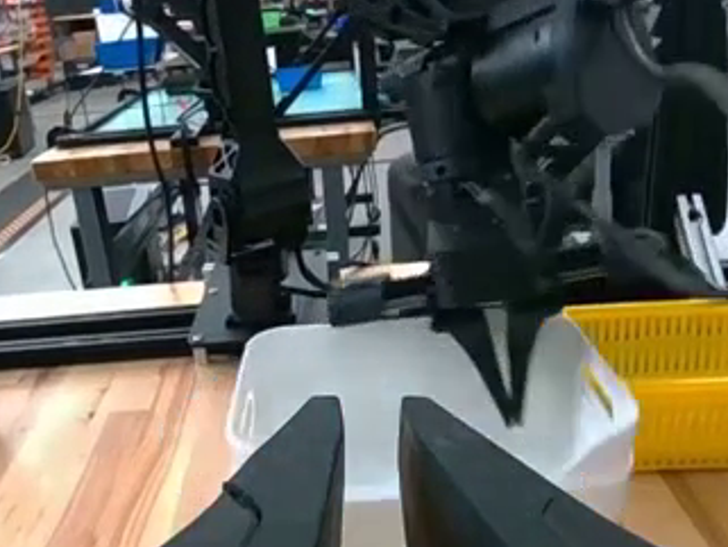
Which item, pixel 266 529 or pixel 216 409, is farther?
pixel 216 409

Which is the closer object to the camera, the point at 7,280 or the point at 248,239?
the point at 248,239

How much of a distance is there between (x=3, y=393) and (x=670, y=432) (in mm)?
528

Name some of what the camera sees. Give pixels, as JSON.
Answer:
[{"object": "yellow basket", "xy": [717, 371]}]

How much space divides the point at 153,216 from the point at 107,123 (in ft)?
0.88

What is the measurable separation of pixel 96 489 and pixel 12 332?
279 mm

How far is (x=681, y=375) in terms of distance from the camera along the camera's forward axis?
552 millimetres

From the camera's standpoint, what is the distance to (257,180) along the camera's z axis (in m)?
0.62

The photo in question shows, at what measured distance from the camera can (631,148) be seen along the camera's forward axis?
0.64 meters

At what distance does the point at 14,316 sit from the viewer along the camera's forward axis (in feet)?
2.40

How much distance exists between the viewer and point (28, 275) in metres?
3.12

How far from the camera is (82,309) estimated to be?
0.74m

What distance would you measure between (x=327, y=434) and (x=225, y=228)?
1.831 feet

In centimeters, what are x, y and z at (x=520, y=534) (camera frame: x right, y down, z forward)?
(1.4, 2.3, 6.6)

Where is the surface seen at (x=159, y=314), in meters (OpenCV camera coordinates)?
(-0.202, 0.040, 0.711)

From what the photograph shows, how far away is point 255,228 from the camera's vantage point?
635 mm

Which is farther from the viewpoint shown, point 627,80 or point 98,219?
point 98,219

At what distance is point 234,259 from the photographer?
25.50 inches
